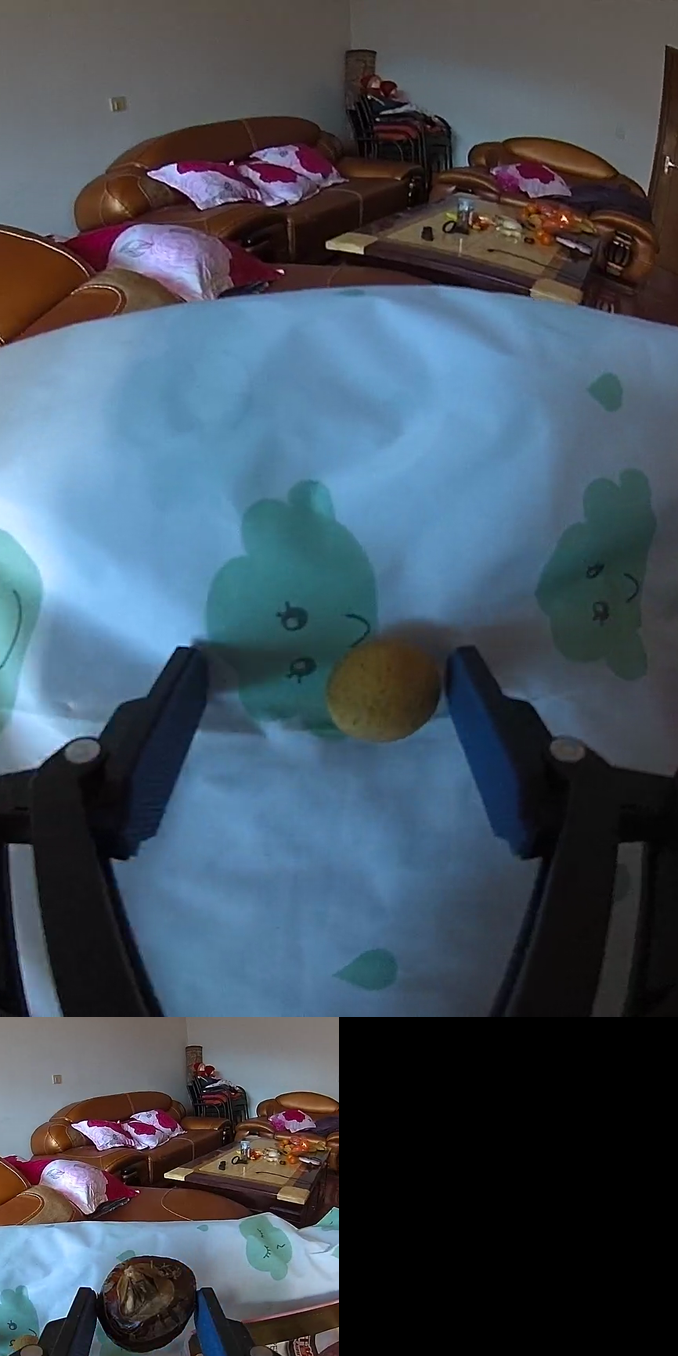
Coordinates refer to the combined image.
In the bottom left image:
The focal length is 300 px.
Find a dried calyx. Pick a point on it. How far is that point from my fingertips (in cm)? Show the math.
Where the fingertips would meet: at (145, 1301), depth ≈ 12.9 cm
Dried calyx: at (148, 1301), depth ≈ 10.7 cm
Forward = object depth − fingertip depth = 10.7 − 12.9 = -2.2 cm
Right of the fingertips ≈ 0.1 cm
Down from the fingertips ≈ -0.6 cm
Total distance = √(forward² + right² + down²) = √((-2.2)² + 0.1² + (-0.6)²) = 2.3 cm
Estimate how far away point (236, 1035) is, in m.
3.615
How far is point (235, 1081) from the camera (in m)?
3.926
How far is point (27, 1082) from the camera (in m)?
2.298
